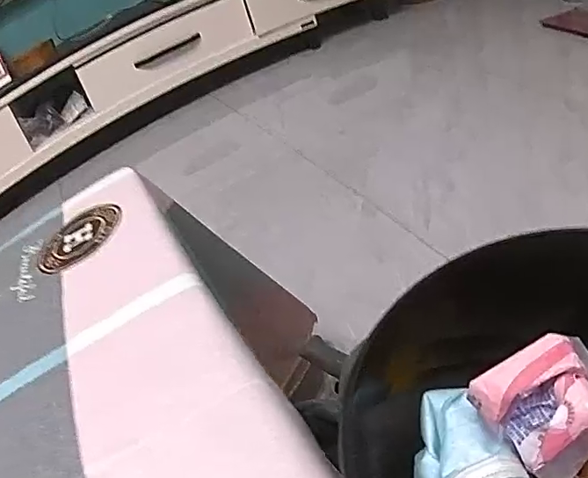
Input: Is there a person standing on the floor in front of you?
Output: No, there is no person in view.
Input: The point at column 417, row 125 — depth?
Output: ~124.7cm.
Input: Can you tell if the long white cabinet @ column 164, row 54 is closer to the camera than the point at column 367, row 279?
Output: No.
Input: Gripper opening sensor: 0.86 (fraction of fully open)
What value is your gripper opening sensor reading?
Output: 0.86 of fully open
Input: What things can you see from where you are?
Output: I can see a pink and grey covered table, a black round container holding pink and blue packaging, a grey tiled floor, and a long white cabinet with drawers.
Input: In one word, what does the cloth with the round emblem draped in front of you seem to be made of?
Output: Fabric
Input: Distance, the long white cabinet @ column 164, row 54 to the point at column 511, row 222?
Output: ~127.9cm.
